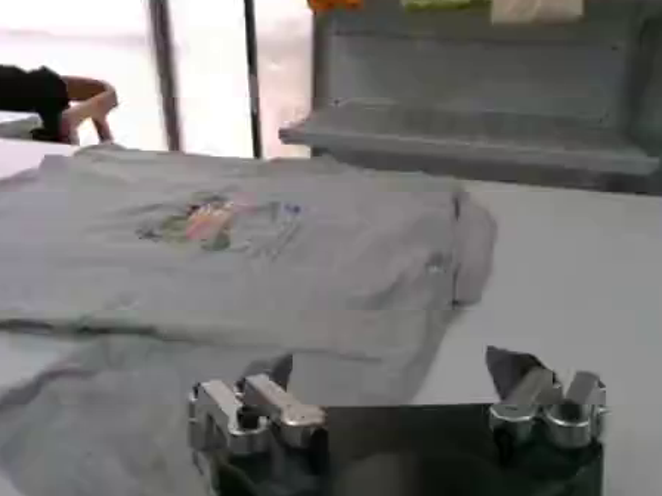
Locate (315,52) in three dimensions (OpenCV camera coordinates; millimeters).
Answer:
(-44, -596, 1517)

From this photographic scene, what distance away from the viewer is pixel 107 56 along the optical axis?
79.39 inches

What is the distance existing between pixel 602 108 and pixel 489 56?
0.353 meters

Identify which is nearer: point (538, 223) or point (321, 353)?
point (321, 353)

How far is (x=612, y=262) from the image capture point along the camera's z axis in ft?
1.387

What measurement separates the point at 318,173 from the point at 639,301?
1.392ft

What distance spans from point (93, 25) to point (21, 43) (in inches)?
14.46

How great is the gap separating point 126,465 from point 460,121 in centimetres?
126.7

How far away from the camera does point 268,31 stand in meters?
1.741

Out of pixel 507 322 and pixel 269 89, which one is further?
pixel 269 89

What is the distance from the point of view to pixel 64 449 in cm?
23.4

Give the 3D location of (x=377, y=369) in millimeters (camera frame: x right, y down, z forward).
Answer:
(28, 72, 287)

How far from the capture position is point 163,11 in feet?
6.104

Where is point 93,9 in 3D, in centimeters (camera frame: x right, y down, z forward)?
(-89.0, -90.0, 195.9)

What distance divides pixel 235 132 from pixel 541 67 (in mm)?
1129

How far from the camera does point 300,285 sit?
383 mm

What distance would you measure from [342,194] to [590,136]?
93.1 centimetres

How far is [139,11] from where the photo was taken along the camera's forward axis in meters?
1.900

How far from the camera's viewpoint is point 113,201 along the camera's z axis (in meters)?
0.564

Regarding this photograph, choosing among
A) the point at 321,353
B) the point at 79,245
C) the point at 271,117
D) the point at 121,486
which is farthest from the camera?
the point at 271,117

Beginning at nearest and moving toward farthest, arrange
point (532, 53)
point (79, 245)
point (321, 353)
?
point (321, 353) → point (79, 245) → point (532, 53)

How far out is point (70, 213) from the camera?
0.531 metres
